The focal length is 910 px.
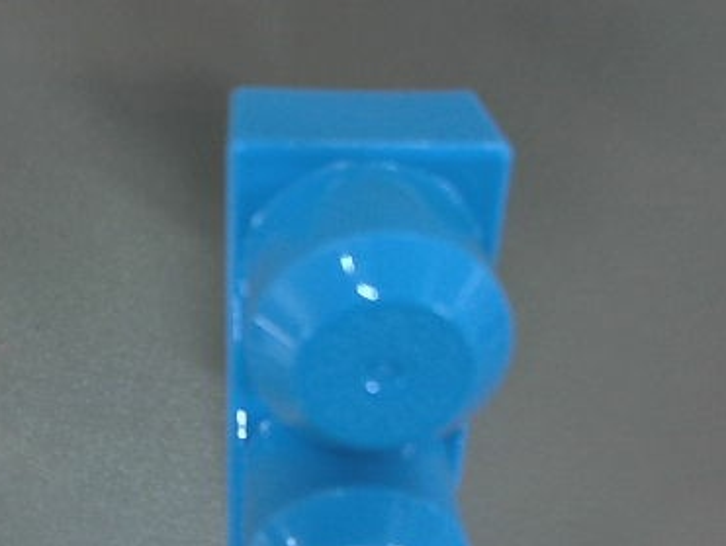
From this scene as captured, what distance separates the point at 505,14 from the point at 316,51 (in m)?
0.033

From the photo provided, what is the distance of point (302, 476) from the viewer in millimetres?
109

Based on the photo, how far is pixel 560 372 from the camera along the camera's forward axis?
19.1cm

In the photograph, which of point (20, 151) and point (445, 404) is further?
point (20, 151)

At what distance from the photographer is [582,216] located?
0.176 metres

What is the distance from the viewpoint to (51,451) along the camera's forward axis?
0.184 meters

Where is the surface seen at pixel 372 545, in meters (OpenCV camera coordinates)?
(0.001, 0.031, 0.105)

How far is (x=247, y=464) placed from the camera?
117mm

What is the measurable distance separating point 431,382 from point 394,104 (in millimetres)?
37

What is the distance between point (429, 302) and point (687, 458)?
0.439 feet

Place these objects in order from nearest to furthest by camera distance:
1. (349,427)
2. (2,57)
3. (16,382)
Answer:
(349,427) < (2,57) < (16,382)

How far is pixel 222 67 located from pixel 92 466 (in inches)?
3.51

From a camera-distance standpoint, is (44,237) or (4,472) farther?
(4,472)

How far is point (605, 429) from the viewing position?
0.199 meters

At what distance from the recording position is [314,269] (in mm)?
92

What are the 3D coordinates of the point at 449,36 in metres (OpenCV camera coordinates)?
(0.015, -0.041, 0.156)

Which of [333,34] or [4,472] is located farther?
[4,472]

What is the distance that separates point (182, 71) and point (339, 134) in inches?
2.29

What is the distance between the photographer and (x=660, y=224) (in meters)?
0.178

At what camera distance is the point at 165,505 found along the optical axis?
0.638 feet

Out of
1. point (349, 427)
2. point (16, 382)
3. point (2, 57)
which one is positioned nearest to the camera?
point (349, 427)

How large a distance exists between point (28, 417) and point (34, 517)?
2.6 centimetres

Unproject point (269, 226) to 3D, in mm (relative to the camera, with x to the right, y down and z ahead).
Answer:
(-11, -5, 102)
